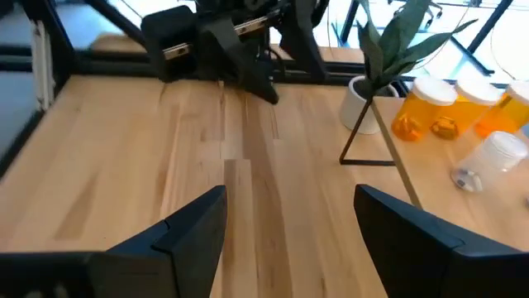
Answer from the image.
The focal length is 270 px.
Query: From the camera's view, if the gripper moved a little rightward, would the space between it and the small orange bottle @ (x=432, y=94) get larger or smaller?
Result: smaller
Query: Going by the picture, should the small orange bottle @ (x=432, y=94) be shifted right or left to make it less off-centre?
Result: left
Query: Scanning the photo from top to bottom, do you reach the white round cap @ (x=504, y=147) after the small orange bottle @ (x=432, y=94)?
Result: yes
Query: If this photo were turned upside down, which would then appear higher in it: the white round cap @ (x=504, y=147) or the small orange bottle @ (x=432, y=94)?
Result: the white round cap
